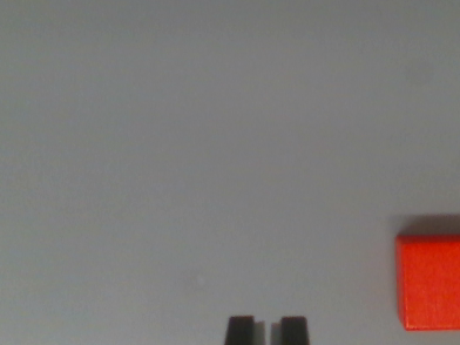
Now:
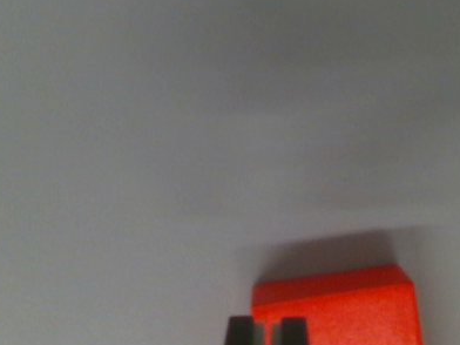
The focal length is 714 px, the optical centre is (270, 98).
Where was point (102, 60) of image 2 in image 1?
[326, 102]
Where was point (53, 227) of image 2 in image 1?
[289, 190]
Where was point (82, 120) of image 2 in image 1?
[311, 134]
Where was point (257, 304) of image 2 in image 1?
[403, 244]
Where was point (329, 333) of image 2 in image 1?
[441, 263]
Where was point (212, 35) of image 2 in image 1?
[388, 95]
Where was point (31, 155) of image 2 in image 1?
[282, 150]
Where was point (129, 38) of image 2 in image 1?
[342, 92]
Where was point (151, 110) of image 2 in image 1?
[349, 133]
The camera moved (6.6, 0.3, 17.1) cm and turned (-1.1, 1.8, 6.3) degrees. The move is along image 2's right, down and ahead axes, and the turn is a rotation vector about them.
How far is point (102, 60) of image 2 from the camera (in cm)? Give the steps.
Match in image 1: (326, 102)
Lens distortion: small
Corrected for the turn = (326, 102) rotated by (1.1, -1.8, -6.3) degrees = (303, 83)
Shift in x = 303 - 102 = 201 px
Pixels from centre = 303 - 270 = 33 px
Depth = (focal length * move right - pixels from centre * move ahead) / shift = (714 * 6.6 - 33 * 17.1) / 201 = (4712.4 - 564.3) / 201 = 4148.1 / 201 = 20.6 cm
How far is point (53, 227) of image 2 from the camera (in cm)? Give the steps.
Match in image 1: (289, 190)
Lens distortion: small
Corrected for the turn = (289, 190) rotated by (1.1, -1.8, -6.3) degrees = (276, 175)
Shift in x = 276 - 53 = 223 px
Pixels from centre = 276 - 270 = 6 px
Depth = (focal length * move right - pixels from centre * move ahead) / shift = (714 * 6.6 - 6 * 17.1) / 223 = (4712.4 - 102.6) / 223 = 4609.8 / 223 = 20.7 cm
